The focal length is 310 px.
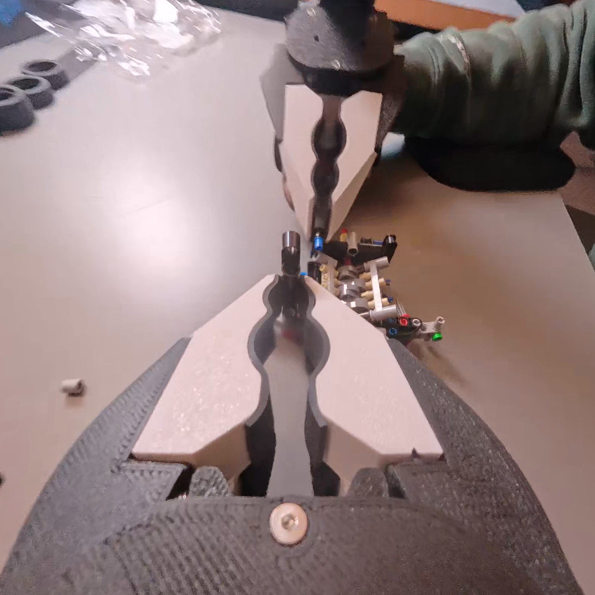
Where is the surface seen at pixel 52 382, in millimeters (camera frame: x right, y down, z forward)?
(-140, 49, 174)

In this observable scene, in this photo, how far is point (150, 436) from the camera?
0.214ft

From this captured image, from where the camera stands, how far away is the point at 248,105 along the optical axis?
389mm

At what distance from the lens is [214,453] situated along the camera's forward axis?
0.207 feet

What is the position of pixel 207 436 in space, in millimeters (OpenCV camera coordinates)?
(-19, 30, 66)

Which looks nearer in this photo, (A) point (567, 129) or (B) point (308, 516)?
(B) point (308, 516)

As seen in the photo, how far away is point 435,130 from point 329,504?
380 millimetres

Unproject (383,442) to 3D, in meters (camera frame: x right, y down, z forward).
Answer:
(0.018, 0.031, 0.066)

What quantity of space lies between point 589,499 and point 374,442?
0.202 meters

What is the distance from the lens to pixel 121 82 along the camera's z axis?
381 mm

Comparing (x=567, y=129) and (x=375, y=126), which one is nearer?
(x=375, y=126)

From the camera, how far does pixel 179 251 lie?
24.2 cm

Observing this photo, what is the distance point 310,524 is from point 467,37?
40.7 cm

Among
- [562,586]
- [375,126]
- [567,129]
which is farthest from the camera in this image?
[567,129]

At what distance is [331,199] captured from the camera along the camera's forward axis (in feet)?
0.656

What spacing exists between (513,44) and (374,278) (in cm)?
28.2

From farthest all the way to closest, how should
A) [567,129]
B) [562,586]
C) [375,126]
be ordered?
[567,129] → [375,126] → [562,586]

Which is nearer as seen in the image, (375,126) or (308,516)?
(308,516)

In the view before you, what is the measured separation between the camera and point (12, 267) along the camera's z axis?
0.214 meters

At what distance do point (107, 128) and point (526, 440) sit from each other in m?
0.444

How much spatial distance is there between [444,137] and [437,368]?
10.48 inches

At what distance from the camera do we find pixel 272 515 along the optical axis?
0.050 m

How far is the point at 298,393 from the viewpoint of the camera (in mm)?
190
